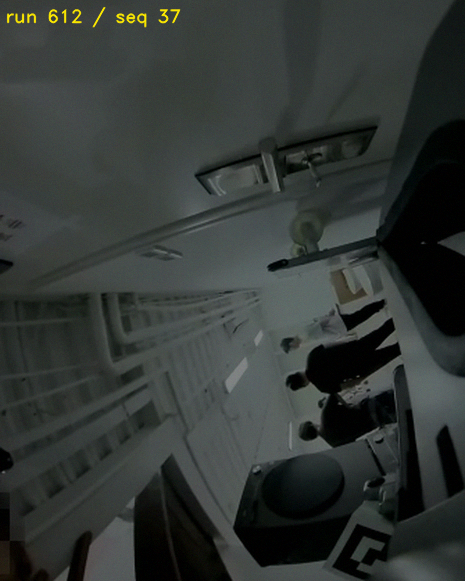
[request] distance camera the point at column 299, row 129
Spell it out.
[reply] twenty-four centimetres
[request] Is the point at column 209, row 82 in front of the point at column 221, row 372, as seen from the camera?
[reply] yes
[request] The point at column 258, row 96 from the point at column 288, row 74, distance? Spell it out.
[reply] four centimetres
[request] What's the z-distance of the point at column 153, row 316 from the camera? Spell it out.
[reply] one hundred ninety-six centimetres
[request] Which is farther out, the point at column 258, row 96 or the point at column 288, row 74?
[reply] the point at column 258, row 96
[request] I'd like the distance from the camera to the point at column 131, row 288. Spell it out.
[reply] one hundred thirty-five centimetres
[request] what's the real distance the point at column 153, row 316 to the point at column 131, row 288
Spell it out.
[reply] sixty-six centimetres
